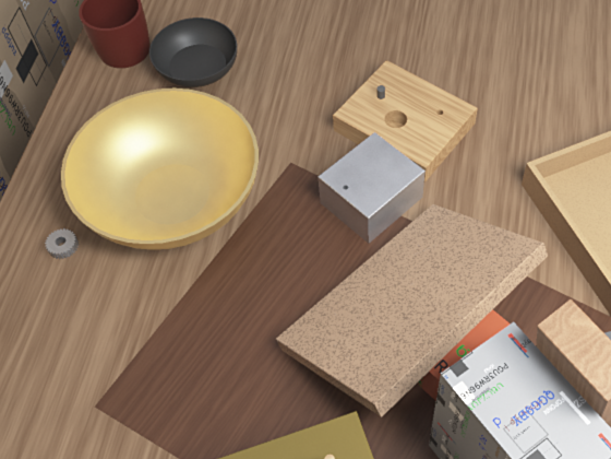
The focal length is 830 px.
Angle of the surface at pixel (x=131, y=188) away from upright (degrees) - 84°
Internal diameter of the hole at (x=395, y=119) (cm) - 2.0cm
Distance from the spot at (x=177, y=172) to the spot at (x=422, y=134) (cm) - 21.4cm
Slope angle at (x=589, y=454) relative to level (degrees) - 0°
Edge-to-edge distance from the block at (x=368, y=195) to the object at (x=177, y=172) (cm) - 4.9cm
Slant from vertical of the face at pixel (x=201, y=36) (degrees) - 44°
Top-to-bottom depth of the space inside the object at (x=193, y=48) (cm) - 2.1cm
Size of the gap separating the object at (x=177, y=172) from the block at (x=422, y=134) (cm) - 8.0cm
